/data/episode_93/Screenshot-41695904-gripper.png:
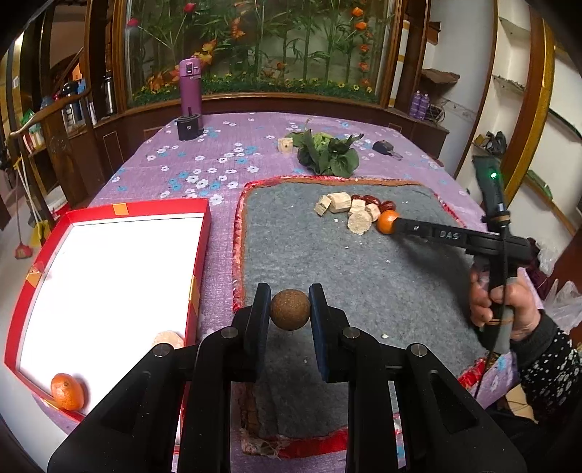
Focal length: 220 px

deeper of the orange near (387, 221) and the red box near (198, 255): the orange
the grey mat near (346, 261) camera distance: 25.3 cm
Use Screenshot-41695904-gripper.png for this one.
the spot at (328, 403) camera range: 14.0 cm
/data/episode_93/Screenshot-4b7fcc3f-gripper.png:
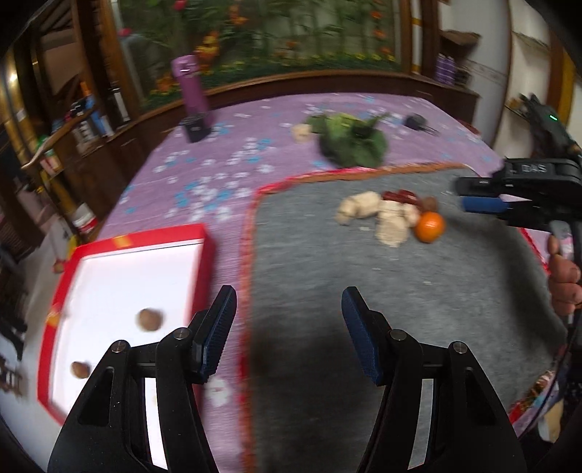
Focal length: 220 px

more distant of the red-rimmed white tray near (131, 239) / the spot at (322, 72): the spot at (322, 72)
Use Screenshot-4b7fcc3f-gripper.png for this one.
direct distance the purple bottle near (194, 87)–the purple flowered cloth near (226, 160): 28.2 cm
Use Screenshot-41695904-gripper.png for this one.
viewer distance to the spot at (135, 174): 37.0 cm
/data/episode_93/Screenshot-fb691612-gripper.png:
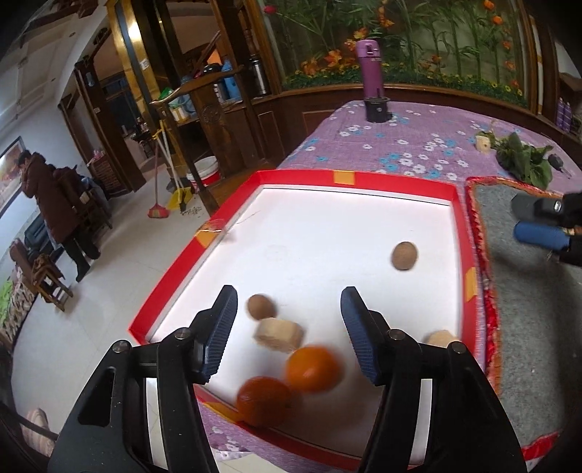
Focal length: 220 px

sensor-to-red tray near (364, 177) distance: 24.6 cm
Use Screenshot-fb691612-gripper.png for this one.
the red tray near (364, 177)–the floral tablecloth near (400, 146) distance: 20.2 cm
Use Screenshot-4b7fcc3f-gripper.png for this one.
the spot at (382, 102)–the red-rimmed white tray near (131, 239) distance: 68.7 cm
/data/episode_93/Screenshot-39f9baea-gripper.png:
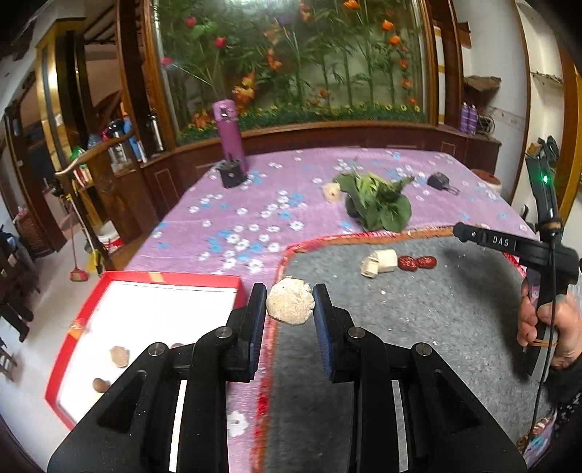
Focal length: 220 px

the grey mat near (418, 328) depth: 20.4 cm
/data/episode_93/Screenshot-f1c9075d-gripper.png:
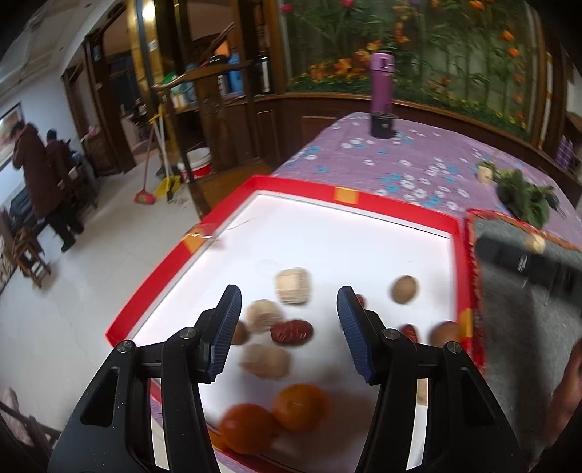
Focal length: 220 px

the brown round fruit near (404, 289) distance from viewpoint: 15.5 cm
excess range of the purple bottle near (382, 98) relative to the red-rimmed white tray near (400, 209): 25.1 cm
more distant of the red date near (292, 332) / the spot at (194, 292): the spot at (194, 292)
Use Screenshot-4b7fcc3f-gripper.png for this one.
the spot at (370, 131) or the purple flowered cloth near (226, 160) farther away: the purple flowered cloth near (226, 160)
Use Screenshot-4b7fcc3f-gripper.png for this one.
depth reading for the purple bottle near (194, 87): 44.9 cm
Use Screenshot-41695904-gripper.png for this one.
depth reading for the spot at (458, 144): 128.5 cm
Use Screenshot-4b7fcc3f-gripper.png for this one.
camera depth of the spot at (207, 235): 22.3 cm
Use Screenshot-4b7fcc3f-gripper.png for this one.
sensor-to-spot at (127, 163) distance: 117.0 cm
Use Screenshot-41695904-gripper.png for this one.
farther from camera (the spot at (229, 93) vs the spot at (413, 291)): the spot at (229, 93)
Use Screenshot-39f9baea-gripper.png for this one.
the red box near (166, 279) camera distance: 27.7 cm
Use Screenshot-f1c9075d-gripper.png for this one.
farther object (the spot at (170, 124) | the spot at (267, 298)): the spot at (170, 124)
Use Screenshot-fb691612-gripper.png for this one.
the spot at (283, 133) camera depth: 147.0 cm
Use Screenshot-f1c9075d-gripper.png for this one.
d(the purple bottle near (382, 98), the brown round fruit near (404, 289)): 54.9 cm
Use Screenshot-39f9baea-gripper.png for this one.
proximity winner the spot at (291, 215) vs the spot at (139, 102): the spot at (291, 215)
